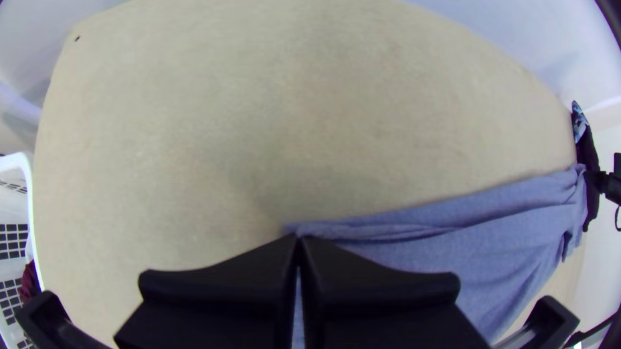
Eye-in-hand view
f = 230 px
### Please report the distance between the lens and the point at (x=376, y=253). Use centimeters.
About 13.0 centimeters from the camera.

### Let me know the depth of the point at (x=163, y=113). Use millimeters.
About 115 millimeters.

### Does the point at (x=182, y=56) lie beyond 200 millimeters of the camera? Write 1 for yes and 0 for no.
0

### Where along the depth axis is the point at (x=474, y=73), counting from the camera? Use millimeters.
Its depth is about 171 millimeters.

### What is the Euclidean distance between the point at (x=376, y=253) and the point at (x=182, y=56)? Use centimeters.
About 17.6 centimeters.

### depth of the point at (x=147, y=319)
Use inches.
The point at (x=147, y=319) sits about 1.2 inches away.

